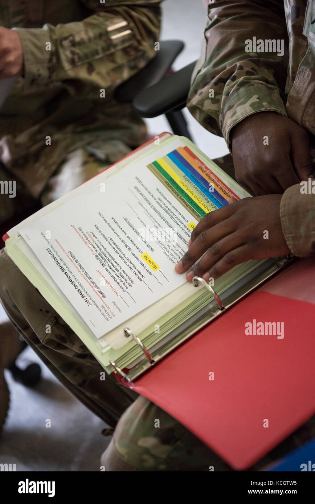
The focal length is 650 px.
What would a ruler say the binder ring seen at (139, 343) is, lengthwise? 2.4 inches
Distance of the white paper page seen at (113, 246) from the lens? 37.7 inches
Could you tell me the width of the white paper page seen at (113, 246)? 8.3 inches
